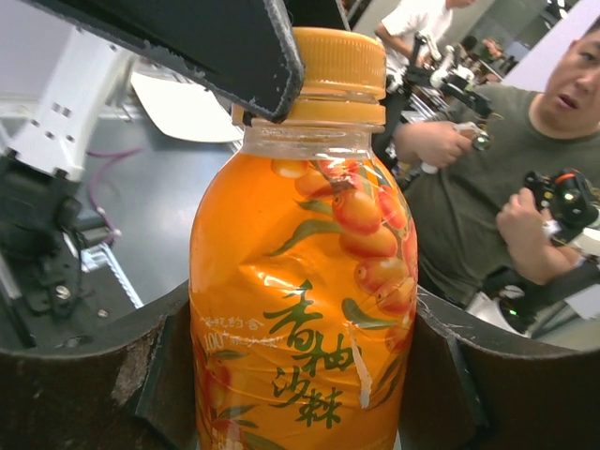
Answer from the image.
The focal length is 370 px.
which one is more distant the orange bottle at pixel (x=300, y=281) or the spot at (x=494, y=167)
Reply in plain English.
The spot at (x=494, y=167) is more distant.
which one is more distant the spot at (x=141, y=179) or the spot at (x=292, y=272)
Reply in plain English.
The spot at (x=141, y=179) is more distant.
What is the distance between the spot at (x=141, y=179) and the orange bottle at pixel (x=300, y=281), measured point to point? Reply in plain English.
It's about 657 mm.
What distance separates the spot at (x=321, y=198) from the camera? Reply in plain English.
Estimated at 87 mm.
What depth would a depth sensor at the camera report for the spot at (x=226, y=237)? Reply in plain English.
About 89 mm.
